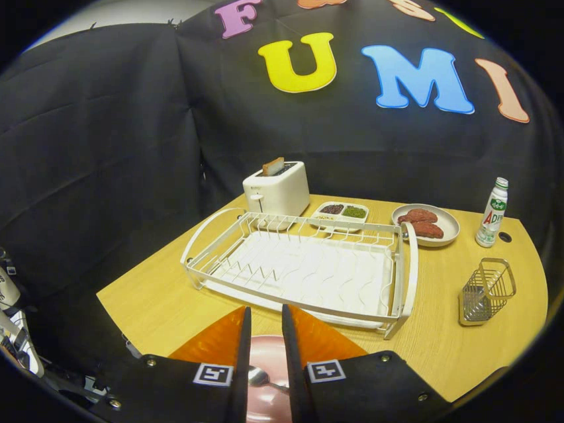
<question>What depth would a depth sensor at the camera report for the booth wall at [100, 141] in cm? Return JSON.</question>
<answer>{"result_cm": 55.3}</answer>
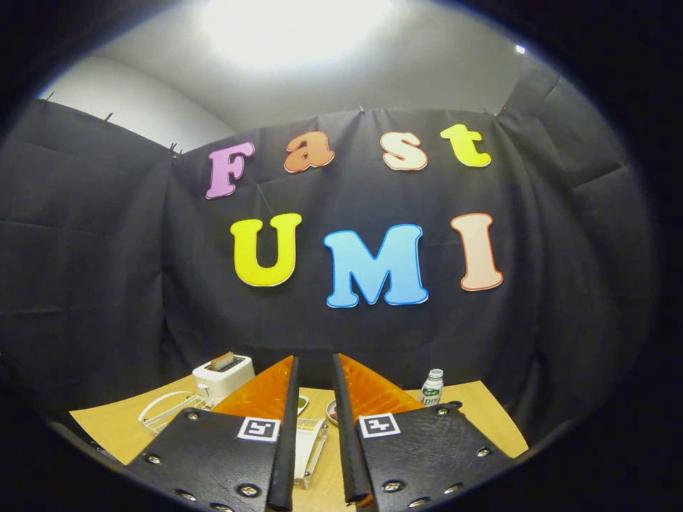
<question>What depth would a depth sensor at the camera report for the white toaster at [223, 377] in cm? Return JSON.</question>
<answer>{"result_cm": 51.0}</answer>
